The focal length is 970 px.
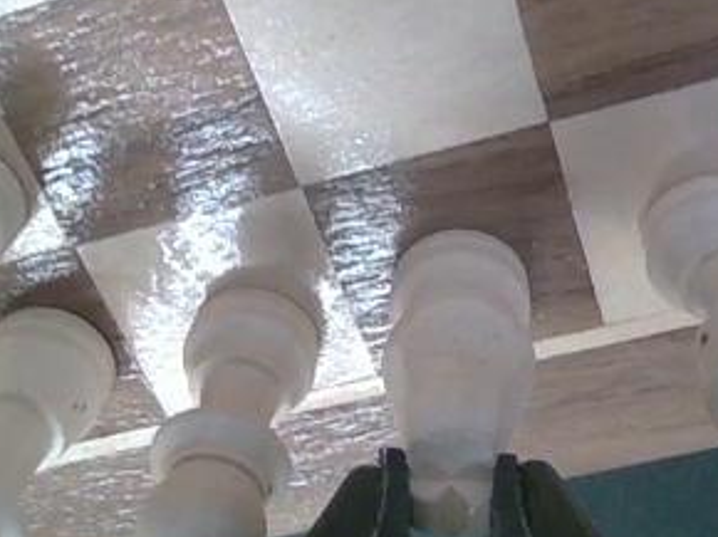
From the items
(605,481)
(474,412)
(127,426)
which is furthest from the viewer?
(605,481)

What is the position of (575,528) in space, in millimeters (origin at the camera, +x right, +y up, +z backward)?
(17, -20, -76)

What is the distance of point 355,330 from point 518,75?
4.1 centimetres

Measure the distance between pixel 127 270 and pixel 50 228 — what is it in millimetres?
11

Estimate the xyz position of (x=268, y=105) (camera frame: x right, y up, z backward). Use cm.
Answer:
(-1.0, 1.9, -11.1)

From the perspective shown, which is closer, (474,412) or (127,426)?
(474,412)

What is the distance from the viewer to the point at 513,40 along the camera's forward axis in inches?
4.12

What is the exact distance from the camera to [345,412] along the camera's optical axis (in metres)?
0.136

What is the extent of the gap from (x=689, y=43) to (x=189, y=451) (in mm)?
69

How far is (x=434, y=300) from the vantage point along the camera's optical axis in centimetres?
10.7

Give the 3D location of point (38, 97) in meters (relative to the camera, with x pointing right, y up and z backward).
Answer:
(-0.037, 0.020, -0.113)

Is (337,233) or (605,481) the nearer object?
(337,233)

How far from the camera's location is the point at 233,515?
0.099m

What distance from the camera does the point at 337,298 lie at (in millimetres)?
125

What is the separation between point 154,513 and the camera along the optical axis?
0.100 metres

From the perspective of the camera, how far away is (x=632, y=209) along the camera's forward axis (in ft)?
0.377

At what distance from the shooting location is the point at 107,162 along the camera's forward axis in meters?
0.117

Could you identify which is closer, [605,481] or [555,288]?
[555,288]

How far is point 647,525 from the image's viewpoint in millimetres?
176

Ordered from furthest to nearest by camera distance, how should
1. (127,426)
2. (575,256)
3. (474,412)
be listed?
1. (127,426)
2. (575,256)
3. (474,412)

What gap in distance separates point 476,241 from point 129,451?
6.1 cm
